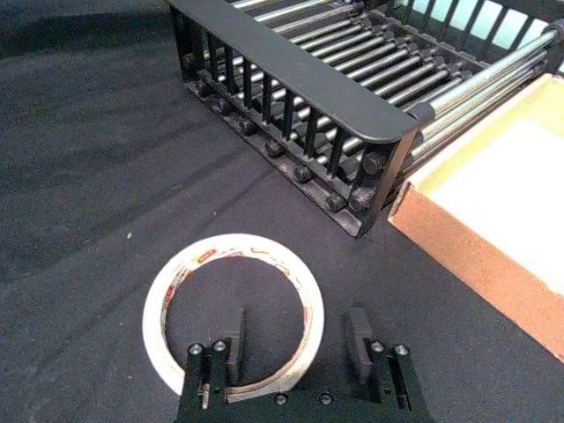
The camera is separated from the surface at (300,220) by 23.1 cm.
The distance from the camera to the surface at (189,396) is 13.9 cm.
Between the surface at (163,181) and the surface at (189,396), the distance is 15.2 cm.
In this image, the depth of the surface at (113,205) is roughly 23.0 cm.
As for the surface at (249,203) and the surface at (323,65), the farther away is the surface at (249,203).
